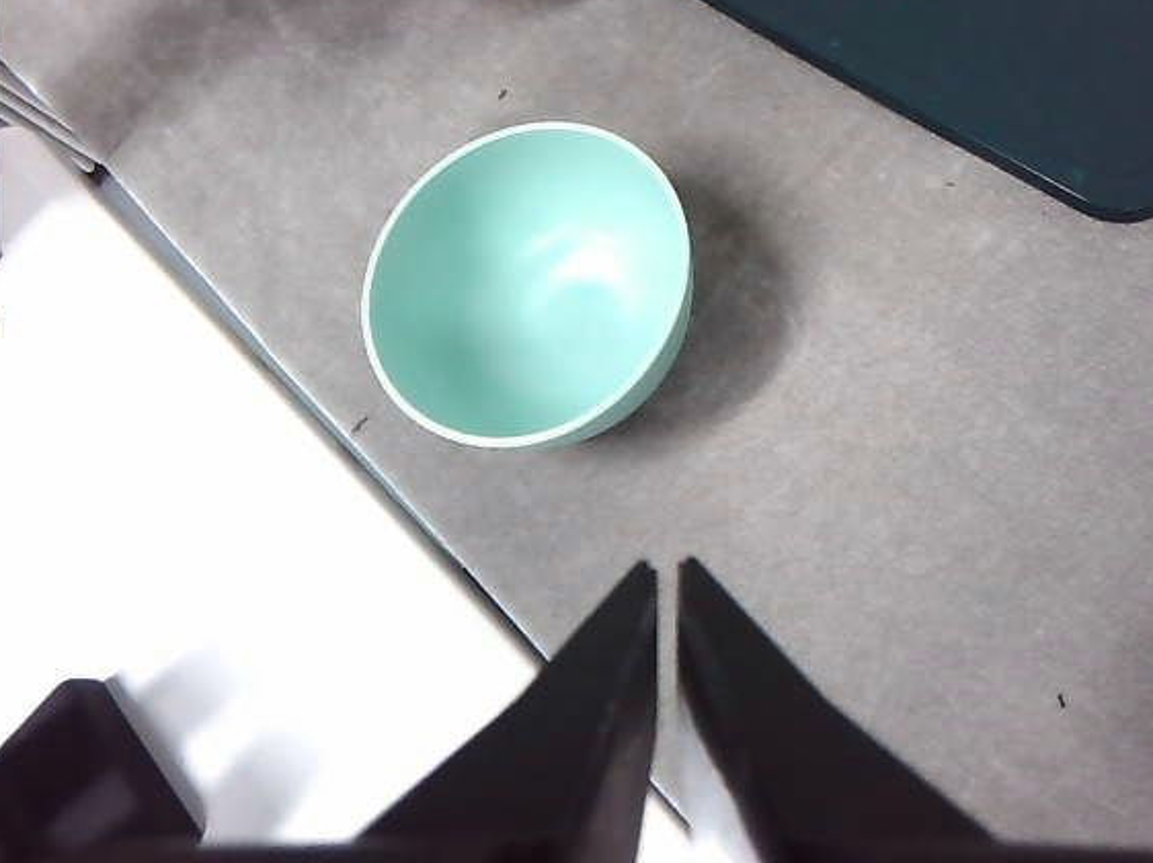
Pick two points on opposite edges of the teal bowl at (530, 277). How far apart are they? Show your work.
Real size ~ 11.8 cm
Edges: (364, 284), (690, 284)
Size in the image = 690 - 364 = 326 px
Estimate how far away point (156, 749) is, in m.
0.355
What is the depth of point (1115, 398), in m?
0.305
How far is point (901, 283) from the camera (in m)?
0.337
